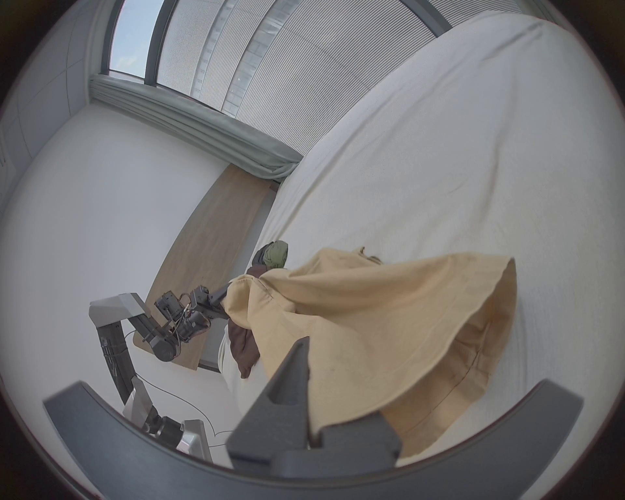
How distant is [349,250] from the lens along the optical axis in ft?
0.952

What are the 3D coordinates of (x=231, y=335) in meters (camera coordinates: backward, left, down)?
(-0.535, 0.290, 0.306)

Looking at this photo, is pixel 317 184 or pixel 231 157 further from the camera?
pixel 231 157

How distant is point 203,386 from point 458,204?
118.7 centimetres

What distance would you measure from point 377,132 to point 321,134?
88.3 centimetres

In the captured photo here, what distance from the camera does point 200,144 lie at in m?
1.037

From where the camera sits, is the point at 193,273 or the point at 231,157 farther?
the point at 231,157

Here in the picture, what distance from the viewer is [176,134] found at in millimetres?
996

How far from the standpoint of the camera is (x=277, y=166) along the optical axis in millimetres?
1227

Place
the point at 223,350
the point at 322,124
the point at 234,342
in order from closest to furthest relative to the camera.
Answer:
1. the point at 234,342
2. the point at 223,350
3. the point at 322,124

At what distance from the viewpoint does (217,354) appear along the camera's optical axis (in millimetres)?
770

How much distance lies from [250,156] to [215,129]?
34.7 centimetres

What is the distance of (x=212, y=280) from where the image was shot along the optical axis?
2.951 ft

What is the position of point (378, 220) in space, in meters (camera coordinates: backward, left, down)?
(-0.258, -0.107, -0.049)

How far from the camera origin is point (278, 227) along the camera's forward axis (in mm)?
772

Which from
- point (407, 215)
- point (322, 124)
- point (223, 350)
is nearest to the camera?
point (407, 215)

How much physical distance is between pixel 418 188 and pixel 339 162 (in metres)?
0.368

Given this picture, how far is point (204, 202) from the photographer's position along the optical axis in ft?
3.316

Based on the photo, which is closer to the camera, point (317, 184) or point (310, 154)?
point (317, 184)

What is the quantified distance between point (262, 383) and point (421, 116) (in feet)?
2.273

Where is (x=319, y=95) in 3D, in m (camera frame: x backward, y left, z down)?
(-0.854, -0.050, -1.005)

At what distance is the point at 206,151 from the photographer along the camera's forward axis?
1.123m

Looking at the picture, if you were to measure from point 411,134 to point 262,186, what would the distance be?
123.1 centimetres
